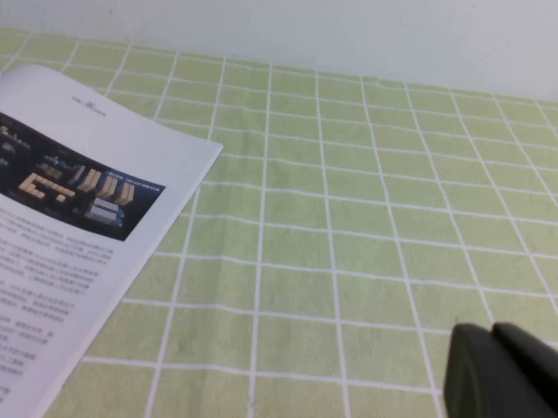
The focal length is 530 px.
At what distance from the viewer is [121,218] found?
0.354 m

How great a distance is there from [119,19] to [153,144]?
0.643ft

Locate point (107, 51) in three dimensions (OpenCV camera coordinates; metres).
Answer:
(-0.171, -0.170, 0.538)

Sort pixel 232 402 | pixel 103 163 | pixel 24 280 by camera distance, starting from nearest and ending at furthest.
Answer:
1. pixel 232 402
2. pixel 24 280
3. pixel 103 163

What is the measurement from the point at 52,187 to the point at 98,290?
0.102m

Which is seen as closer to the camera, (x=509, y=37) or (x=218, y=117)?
(x=218, y=117)

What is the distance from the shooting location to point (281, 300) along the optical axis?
31.8 centimetres

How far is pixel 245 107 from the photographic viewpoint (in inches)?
19.43

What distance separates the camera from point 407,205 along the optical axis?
0.410 metres

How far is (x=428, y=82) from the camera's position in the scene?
583 mm

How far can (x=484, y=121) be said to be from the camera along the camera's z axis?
1.764 feet

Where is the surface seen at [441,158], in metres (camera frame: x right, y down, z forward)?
(0.145, -0.055, 0.471)

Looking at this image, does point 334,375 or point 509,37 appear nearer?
point 334,375

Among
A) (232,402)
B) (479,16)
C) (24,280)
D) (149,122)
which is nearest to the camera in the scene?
(232,402)

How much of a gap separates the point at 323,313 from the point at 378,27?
0.349m

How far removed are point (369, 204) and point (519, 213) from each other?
122 millimetres

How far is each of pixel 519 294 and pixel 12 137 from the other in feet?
1.246

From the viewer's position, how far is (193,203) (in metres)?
0.377

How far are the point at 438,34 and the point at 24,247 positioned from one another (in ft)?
1.447

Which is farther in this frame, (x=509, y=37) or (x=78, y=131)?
(x=509, y=37)

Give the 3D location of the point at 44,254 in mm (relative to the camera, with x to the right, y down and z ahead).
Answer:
(-139, 20, 318)

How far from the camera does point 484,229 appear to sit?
40.0 cm

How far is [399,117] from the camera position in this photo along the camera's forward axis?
522mm
